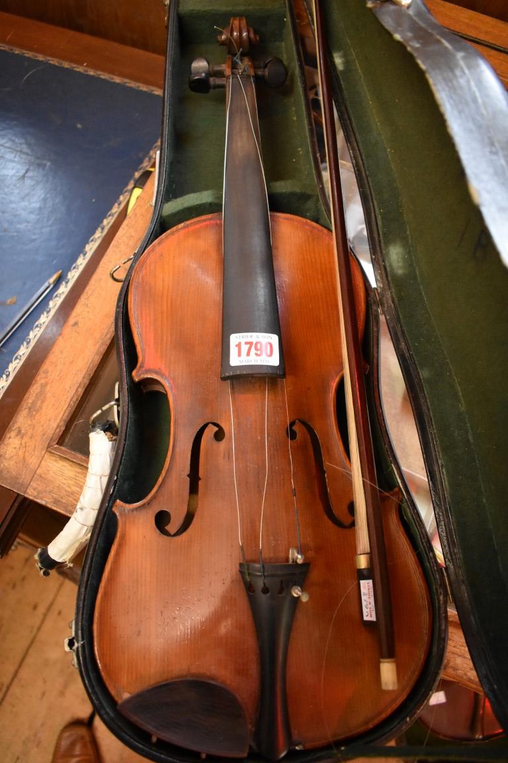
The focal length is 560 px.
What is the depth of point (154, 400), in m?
0.47
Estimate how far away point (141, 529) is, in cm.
36.2
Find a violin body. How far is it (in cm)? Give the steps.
Location: (205, 524)
Opposite edges: (220, 219), (254, 746)
Size in the image = sqrt((254 - 220)^2 + (746 - 219)^2) = 528 px
Real size ≈ 34.0 cm
Distance from the camera = focal length * real size / size in the image = 560 * 34.0 / 528 = 36.1 cm
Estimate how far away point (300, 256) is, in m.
0.46
